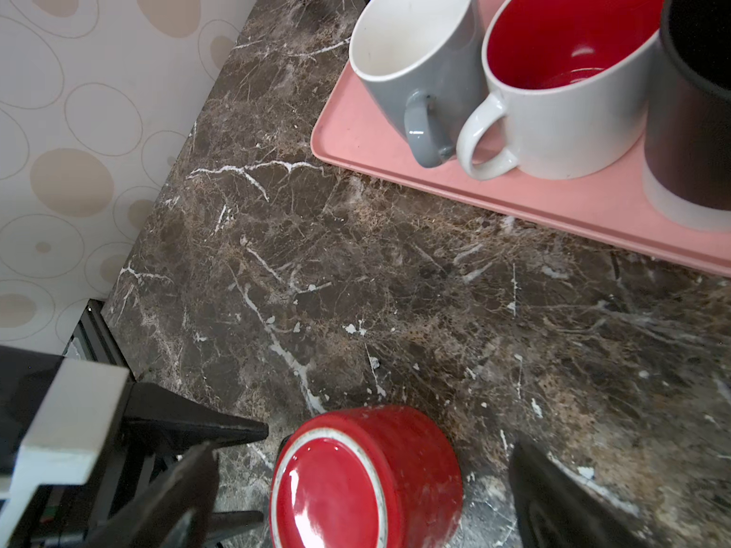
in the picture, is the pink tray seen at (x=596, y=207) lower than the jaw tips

No

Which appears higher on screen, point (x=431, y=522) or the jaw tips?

The jaw tips

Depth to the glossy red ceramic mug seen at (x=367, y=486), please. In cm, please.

14.5cm

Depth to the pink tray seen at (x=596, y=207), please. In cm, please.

20.1cm

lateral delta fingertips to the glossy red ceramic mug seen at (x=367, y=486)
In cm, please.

0.4cm right

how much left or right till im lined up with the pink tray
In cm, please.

15.1cm right

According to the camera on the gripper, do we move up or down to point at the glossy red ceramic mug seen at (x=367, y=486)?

Down

